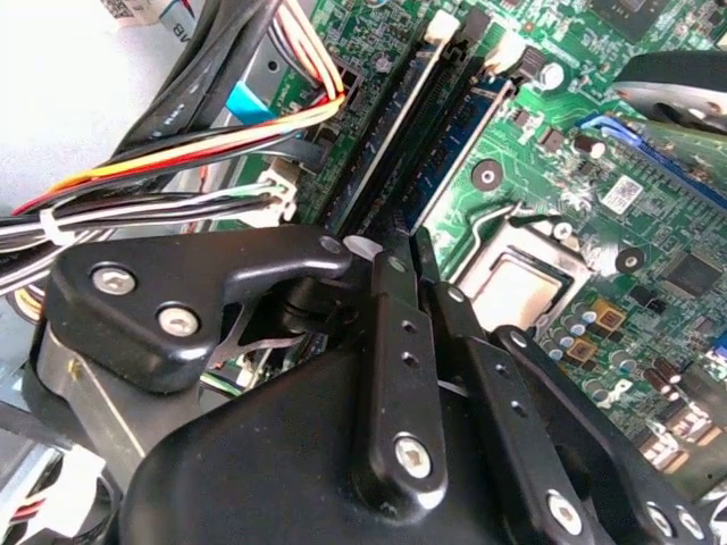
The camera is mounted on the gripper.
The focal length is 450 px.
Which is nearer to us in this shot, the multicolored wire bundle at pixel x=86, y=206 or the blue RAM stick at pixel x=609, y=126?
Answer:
The multicolored wire bundle
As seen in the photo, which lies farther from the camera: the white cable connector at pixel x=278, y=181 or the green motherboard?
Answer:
The green motherboard
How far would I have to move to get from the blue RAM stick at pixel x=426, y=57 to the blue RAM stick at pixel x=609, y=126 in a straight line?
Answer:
68 millimetres
